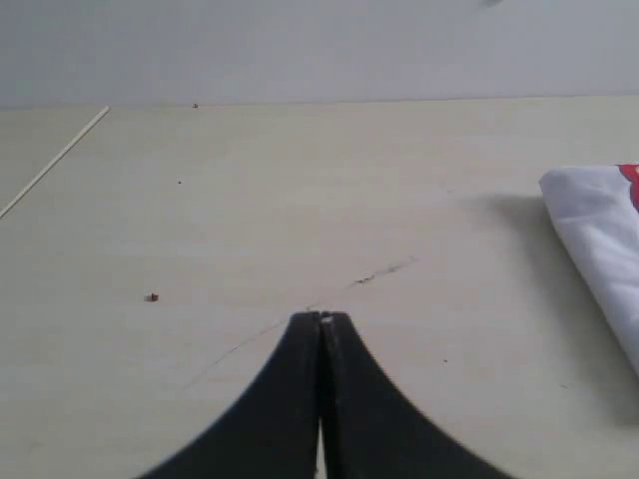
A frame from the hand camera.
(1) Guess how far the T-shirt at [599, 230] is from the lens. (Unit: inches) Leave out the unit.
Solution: 14.9
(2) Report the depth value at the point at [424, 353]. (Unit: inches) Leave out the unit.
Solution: 12.7
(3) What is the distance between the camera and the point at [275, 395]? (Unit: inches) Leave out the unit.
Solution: 3.1
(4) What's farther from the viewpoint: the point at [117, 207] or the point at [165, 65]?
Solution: point at [165, 65]
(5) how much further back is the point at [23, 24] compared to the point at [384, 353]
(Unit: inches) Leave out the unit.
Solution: 12.3
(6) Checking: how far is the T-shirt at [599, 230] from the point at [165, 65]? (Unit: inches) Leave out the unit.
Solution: 21.6
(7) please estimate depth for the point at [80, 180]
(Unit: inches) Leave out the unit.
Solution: 21.2
